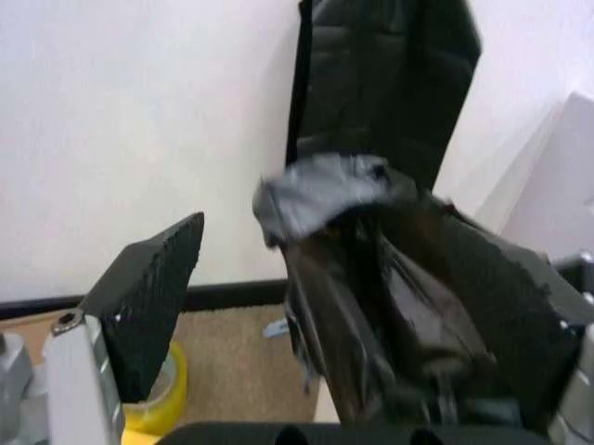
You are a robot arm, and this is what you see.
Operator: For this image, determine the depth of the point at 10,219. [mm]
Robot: 445
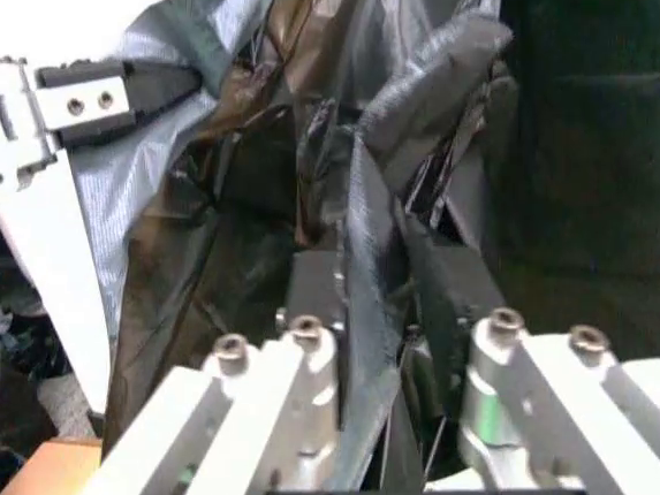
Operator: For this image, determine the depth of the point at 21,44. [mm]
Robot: 491
